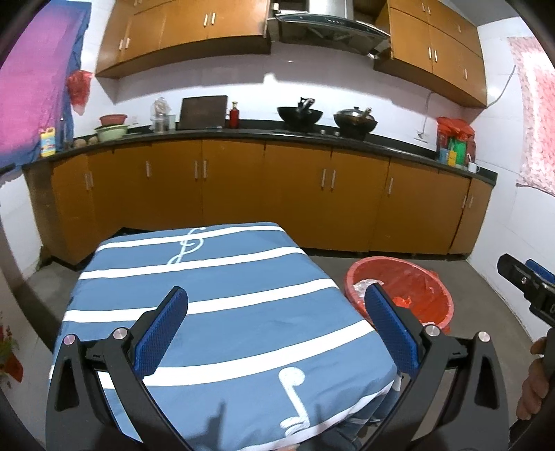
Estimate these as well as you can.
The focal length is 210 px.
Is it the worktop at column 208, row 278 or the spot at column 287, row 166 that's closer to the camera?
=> The worktop at column 208, row 278
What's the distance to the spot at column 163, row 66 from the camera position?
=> Around 1.38 meters
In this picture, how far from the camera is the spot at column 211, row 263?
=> Around 0.46 meters
